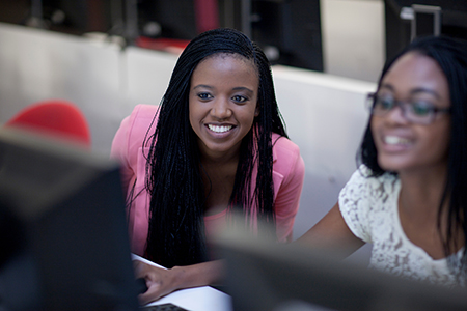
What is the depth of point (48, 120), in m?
2.859
